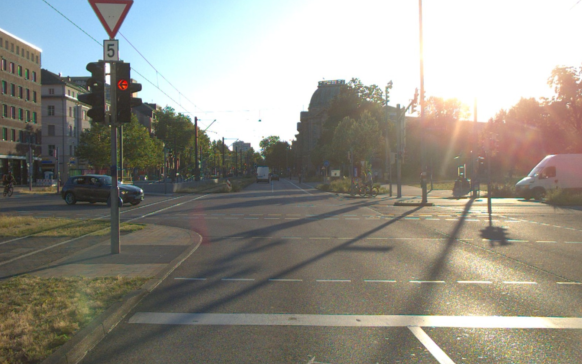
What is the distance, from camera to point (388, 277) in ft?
29.8

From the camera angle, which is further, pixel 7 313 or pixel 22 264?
pixel 22 264

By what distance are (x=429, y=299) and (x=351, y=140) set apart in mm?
52272

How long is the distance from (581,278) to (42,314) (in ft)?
25.0

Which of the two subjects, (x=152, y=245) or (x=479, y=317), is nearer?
(x=479, y=317)

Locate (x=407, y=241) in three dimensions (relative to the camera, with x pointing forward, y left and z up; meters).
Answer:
(14.17, -2.76, -1.32)

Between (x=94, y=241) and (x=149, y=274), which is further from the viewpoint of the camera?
(x=94, y=241)

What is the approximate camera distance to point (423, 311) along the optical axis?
22.9ft

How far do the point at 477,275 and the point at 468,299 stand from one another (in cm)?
182

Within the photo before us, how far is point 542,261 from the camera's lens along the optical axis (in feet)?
36.1

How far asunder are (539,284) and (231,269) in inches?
185

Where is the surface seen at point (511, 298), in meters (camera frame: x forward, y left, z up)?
(7.70, -2.82, -1.42)

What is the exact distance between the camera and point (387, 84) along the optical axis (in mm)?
76176

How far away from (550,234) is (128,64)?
38.9 ft

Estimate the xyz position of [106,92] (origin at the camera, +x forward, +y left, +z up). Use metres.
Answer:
(11.06, 3.42, 1.58)

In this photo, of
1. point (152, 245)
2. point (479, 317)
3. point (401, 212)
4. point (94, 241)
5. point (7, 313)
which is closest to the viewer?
point (7, 313)

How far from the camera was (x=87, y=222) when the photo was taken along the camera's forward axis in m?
19.1

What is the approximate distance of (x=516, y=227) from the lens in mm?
18243

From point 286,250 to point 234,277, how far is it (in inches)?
134

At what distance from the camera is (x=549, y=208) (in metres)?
26.4

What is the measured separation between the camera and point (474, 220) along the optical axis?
20.4 metres

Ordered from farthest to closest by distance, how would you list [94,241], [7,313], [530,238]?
[530,238], [94,241], [7,313]

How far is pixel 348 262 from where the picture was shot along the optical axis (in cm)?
1064
